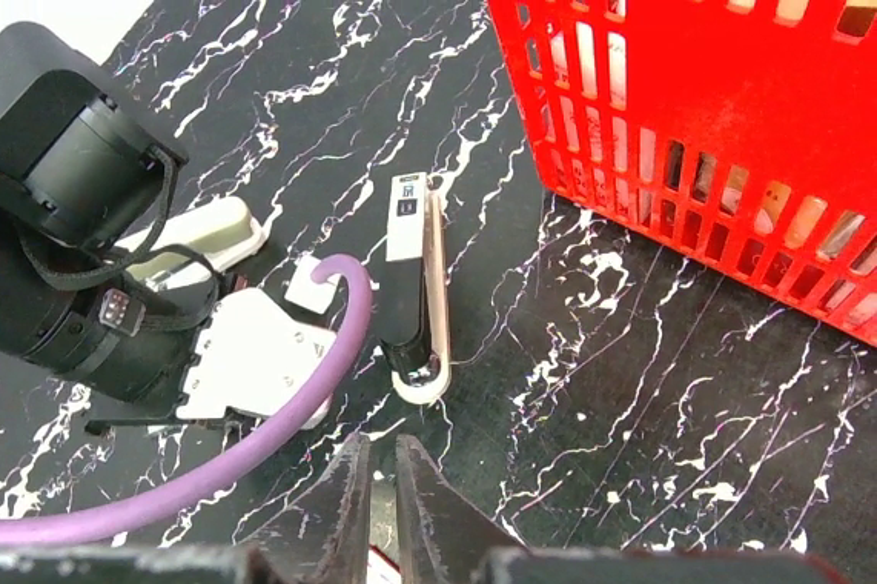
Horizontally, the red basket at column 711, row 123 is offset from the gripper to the right.
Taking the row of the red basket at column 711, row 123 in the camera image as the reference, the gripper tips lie below it.
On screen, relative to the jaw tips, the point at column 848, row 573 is lower.
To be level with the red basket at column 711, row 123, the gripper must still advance 15.9 cm.
